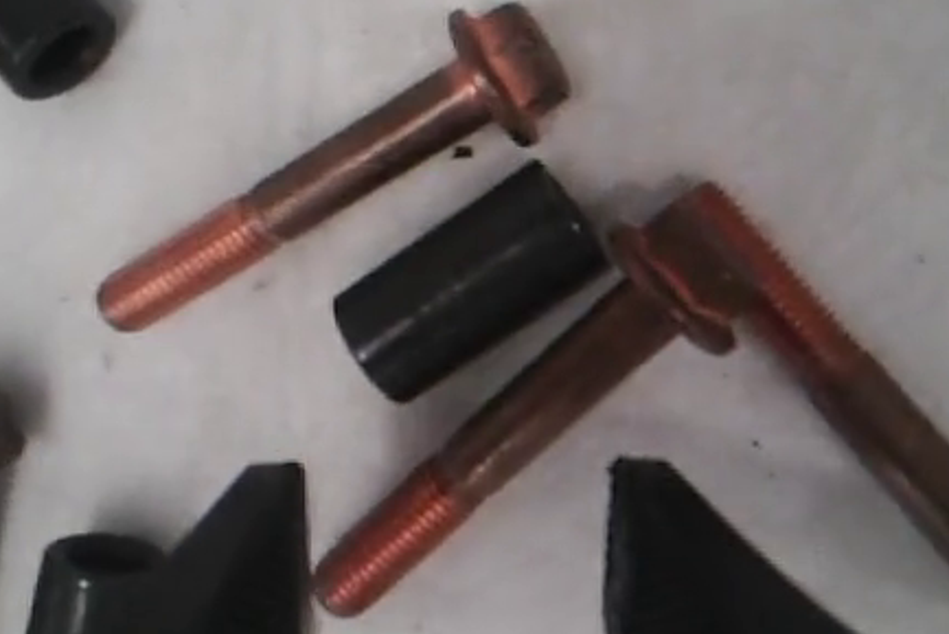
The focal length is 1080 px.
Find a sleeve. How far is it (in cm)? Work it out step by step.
Location: (470, 279)
Edges: (356, 358), (580, 208)
Size in pixels = √((580 - 356)² + (358 - 208)²) = 270 px
Real size ≈ 3.6 cm
Depth = focal length · real size / size in pixels = 1080 · 3.6 / 270 = 14.4 cm
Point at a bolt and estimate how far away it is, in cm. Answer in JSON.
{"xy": [520, 428], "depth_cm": 14.3}
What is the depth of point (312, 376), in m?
0.162
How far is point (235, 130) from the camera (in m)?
0.165
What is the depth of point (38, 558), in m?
0.172
